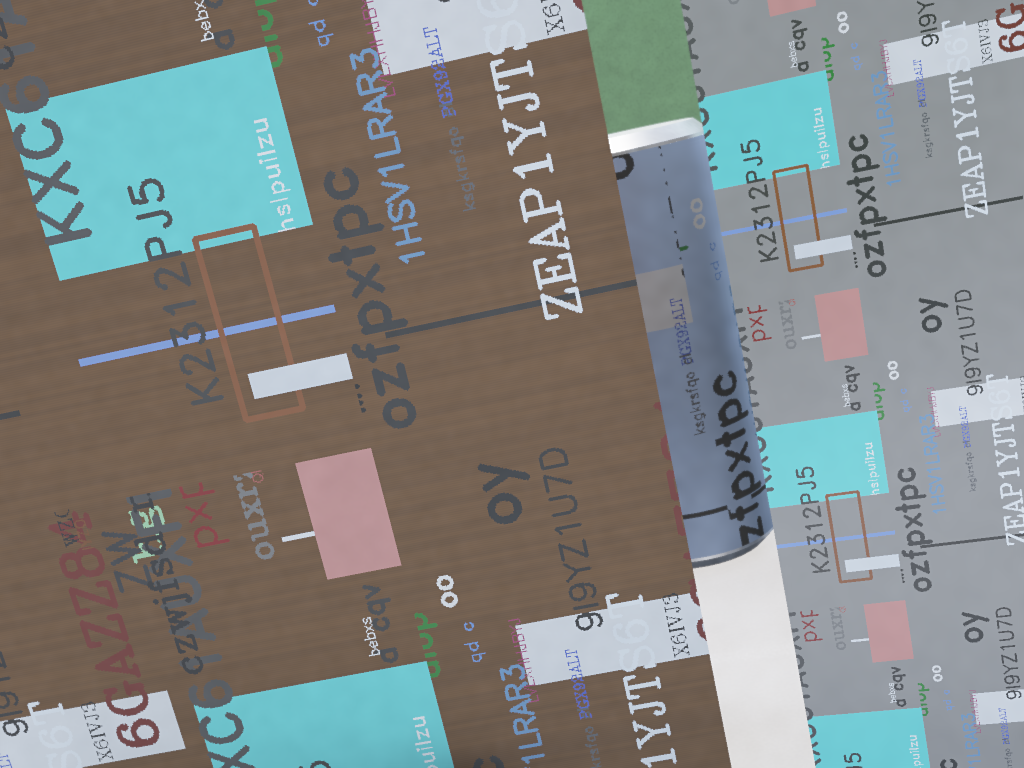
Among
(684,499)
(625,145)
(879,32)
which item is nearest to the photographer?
(879,32)

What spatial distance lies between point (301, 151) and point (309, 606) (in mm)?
85

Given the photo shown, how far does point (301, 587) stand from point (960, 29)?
14.7 centimetres

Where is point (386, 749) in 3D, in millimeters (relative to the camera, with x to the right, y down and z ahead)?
(-25, 72, 216)

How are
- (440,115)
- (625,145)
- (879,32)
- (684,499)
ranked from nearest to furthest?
(879,32) < (440,115) < (625,145) < (684,499)

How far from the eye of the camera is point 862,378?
7.02 inches

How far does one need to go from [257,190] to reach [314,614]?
8.0cm

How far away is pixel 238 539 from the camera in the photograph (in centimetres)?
20.6

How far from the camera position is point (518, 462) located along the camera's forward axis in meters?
0.201

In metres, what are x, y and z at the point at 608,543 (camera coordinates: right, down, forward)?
(0.018, 0.030, 0.204)

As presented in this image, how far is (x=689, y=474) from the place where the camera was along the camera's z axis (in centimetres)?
33.0

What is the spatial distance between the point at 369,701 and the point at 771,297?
109 mm

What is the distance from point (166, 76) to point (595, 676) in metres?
0.134

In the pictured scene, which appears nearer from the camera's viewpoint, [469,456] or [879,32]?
[879,32]

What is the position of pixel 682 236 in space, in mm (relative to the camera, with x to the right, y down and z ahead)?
(49, -42, 316)

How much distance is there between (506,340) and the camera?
7.69 inches

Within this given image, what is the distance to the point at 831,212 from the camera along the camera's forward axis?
0.172 m

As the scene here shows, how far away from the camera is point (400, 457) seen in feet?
0.660

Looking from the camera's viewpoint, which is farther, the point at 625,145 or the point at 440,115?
the point at 625,145

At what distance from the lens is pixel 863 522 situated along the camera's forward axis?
0.606 feet

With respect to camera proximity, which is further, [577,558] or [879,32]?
[577,558]

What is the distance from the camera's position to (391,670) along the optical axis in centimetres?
21.1

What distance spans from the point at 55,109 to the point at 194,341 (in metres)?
0.046
